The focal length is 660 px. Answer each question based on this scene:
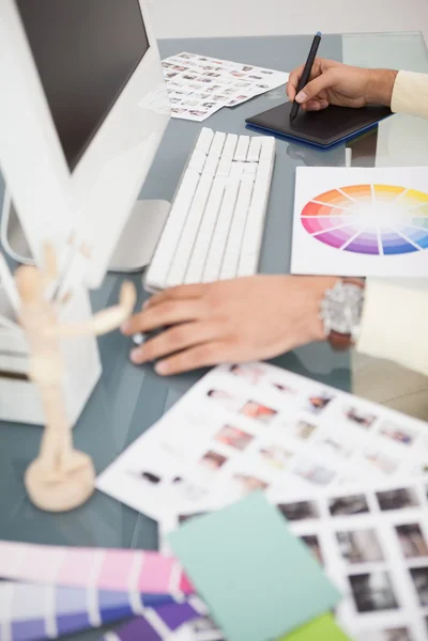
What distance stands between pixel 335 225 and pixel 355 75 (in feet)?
1.87

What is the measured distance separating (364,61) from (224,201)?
0.86m

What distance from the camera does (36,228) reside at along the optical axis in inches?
27.1

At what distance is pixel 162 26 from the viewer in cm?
342

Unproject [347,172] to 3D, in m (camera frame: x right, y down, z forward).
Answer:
(0.23, -0.26, 1.15)

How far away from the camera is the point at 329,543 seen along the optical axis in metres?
0.56

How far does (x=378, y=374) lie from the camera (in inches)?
30.7

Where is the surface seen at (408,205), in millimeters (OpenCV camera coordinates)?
(308, -182, 1050)

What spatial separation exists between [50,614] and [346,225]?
2.25 feet

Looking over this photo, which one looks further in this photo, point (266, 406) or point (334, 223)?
point (334, 223)

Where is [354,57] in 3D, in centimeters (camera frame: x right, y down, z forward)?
(36, -68, 170)

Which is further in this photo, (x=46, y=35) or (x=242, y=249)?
(x=242, y=249)

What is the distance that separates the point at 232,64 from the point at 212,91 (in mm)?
200

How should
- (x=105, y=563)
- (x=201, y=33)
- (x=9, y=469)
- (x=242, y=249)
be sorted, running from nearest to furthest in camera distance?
(x=105, y=563)
(x=9, y=469)
(x=242, y=249)
(x=201, y=33)

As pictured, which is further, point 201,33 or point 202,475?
point 201,33

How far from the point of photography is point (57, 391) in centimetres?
55

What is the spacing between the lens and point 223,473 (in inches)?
24.8

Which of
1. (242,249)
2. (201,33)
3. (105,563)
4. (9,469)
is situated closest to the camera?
(105,563)

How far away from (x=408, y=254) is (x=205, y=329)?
0.34 metres

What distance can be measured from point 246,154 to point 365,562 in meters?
0.82

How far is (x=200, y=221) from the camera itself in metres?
0.98

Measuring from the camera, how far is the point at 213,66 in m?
1.66

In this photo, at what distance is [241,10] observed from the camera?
11.1ft
